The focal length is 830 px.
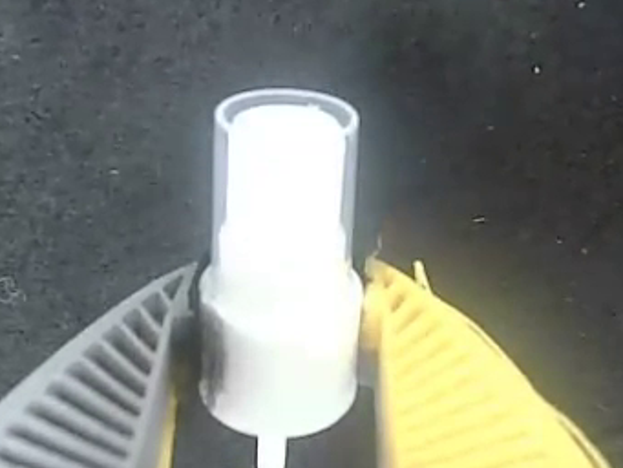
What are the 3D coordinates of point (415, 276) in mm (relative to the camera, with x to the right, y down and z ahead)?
(21, 9, 167)

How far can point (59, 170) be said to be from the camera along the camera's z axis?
0.15 meters

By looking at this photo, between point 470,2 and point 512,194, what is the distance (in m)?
0.04

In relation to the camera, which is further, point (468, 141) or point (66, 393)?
point (468, 141)

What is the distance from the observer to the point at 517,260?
0.17 m

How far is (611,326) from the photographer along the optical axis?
0.17 m

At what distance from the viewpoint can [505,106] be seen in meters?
0.15

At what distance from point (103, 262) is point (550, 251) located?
0.09m

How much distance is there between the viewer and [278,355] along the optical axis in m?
0.12

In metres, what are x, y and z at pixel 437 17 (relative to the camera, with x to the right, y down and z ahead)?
(0.021, -0.037, 0.139)

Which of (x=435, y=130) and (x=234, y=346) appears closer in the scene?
(x=234, y=346)

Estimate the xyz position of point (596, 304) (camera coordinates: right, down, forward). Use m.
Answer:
(0.058, 0.014, 0.172)

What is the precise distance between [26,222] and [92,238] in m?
0.01

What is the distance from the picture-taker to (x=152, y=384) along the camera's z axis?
10.5 centimetres

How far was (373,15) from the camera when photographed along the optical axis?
0.453 ft

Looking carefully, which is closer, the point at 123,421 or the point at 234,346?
the point at 123,421

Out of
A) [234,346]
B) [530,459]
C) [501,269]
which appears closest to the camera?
[530,459]

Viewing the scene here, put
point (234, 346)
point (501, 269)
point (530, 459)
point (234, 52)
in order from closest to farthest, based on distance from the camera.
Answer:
point (530, 459) < point (234, 346) < point (234, 52) < point (501, 269)

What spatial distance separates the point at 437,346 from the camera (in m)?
0.11

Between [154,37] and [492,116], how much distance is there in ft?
0.20

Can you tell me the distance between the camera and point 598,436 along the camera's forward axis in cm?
19.1

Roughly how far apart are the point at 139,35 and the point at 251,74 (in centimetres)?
2.0
